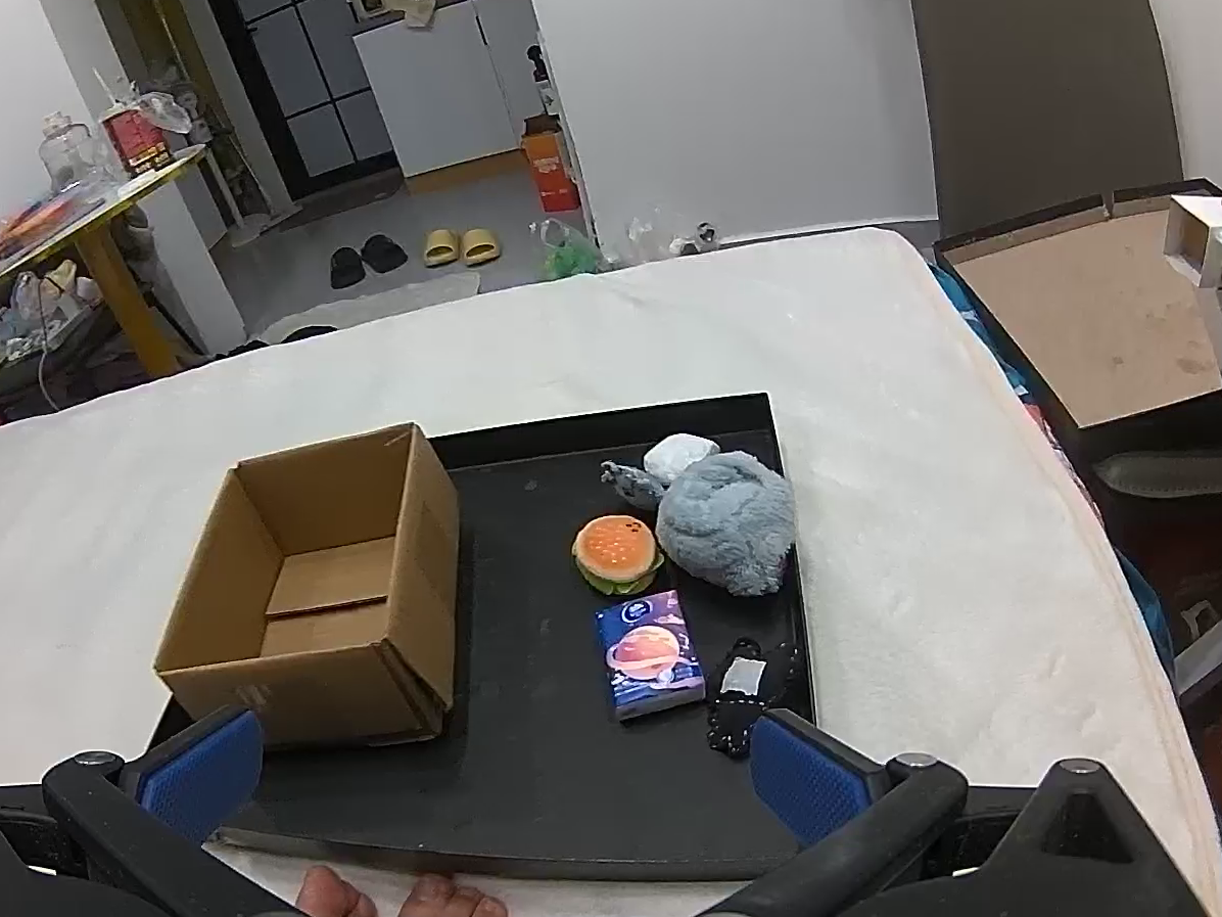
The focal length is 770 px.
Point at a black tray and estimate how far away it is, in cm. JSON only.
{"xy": [531, 783], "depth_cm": 36.8}
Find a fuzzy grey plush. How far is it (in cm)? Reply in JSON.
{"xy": [724, 524], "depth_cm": 38.0}
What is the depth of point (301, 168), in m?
2.996
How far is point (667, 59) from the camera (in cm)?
127.2
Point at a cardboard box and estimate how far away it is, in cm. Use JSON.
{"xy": [316, 603], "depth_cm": 49.6}
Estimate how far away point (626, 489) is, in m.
0.447
